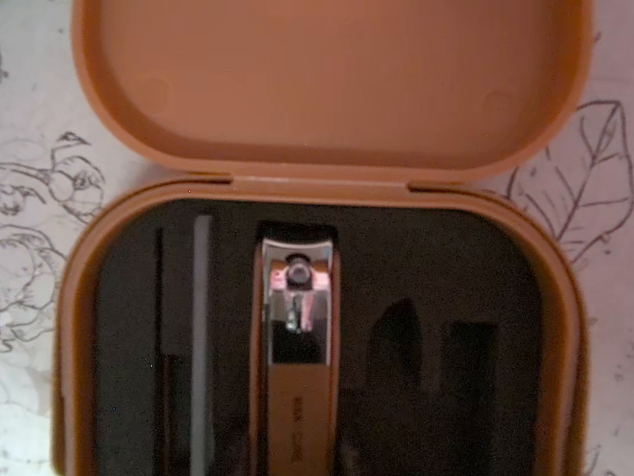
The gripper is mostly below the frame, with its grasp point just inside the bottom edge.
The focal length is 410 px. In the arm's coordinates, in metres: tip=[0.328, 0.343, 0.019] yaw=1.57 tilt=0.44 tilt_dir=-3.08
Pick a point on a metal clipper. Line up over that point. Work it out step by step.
Metal clipper: pixel (296, 363)
Where the gripper would land: (298, 447)
Offset right in the image ≈ 0.000 m
Offset up in the image ≈ 0.023 m
Image right, in the arm's axes = (cos(yaw), sin(yaw)) = (cos(1.57), sin(1.57)) = (0.001, 1.000)
Image up, in the arm's axes = (-sin(yaw), cos(yaw)) = (-1.000, 0.001)
Move = offset right · image right + offset up · image up = 0.000 · (0.001, 1.000) + 0.023 · (-1.000, 0.001) = (-0.023, 0.000) m
Goal = tip + move = (0.328, 0.343) + (-0.023, 0.000) = (0.305, 0.343) m
Length of the move = √((-0.023)² + 0.000²) = 0.023 m
Lined up before moving (within 0.02 m)? 0.023 ≥ 0.02, so no
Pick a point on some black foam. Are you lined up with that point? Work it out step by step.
Black foam: pixel (447, 263)
Where the gripper would land: (298, 447)
Offset right in the image ≈ 0.033 m
Offset up in the image ≈ 0.041 m
Image right, in the arm's axes = (cos(yaw), sin(yaw)) = (cos(1.57), sin(1.57)) = (0.001, 1.000)
Image up, in the arm's axes = (-sin(yaw), cos(yaw)) = (-1.000, 0.001)
Move = offset right · image right + offset up · image up = 0.033 · (0.001, 1.000) + 0.041 · (-1.000, 0.001) = (-0.041, 0.033) m
Goal = tip + move = (0.328, 0.343) + (-0.041, 0.033) = (0.287, 0.376) m
Length of the move = √((-0.041)² + 0.033²) = 0.053 m
Lined up (within 0.02 m)? 0.053 ≥ 0.02, so no
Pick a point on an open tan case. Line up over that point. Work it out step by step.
Open tan case: pixel (75, 395)
Where the gripper would land: (298, 447)
Offset right in the image ≈ -0.049 m
Offset up in the image ≈ 0.012 m
Image right, in the arm's axes = (cos(yaw), sin(yaw)) = (cos(1.57), sin(1.57)) = (0.001, 1.000)
Image up, in the arm's axes = (-sin(yaw), cos(yaw)) = (-1.000, 0.001)
Move = offset right · image right + offset up · image up = -0.049 · (0.001, 1.000) + 0.012 · (-1.000, 0.001) = (-0.012, -0.049) m
Goal = tip + move = (0.328, 0.343) + (-0.012, -0.049) = (0.316, 0.294) m
Length of the move = √((-0.012)² + (-0.049)²) = 0.050 m
Lined up before moving (within 0.02 m)? 0.050 ≥ 0.02, so no
